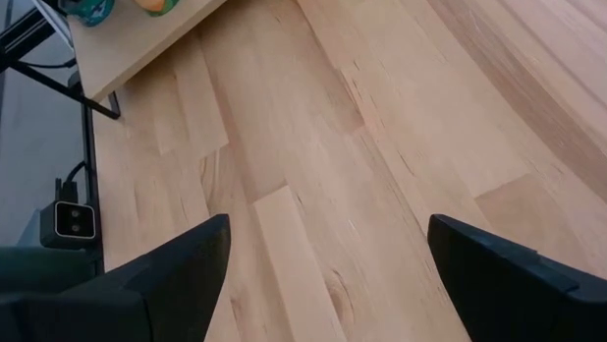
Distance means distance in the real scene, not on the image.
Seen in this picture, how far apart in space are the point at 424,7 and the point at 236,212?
0.283 m

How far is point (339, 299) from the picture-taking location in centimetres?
26.4

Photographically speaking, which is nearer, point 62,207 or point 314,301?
point 314,301

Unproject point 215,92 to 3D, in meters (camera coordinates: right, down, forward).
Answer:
(-0.107, -0.095, 0.388)

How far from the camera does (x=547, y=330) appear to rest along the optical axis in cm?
6.2

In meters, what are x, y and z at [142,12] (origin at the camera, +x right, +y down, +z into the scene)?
(-0.213, -0.210, 0.420)

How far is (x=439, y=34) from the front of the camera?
0.307 metres

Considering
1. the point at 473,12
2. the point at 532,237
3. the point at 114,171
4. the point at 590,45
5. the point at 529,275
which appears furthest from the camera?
the point at 114,171

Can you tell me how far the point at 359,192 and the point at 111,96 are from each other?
1.288 ft

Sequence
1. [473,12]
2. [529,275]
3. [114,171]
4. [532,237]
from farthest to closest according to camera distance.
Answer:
1. [114,171]
2. [473,12]
3. [532,237]
4. [529,275]

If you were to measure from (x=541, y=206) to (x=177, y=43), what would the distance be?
0.459m

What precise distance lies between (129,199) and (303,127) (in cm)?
23.2

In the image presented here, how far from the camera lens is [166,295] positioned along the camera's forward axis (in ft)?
0.216

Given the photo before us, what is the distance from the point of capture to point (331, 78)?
0.335 m

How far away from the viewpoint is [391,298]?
0.250 metres

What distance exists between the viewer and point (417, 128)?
0.937ft

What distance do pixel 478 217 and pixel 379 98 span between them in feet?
0.451

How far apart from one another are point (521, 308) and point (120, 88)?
521mm

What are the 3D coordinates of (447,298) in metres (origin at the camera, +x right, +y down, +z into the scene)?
(0.108, 0.095, 0.237)

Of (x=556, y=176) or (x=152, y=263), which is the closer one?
(x=152, y=263)

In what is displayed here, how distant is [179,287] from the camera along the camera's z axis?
71mm

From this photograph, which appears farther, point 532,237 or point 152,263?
point 532,237

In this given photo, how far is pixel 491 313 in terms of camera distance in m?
0.077
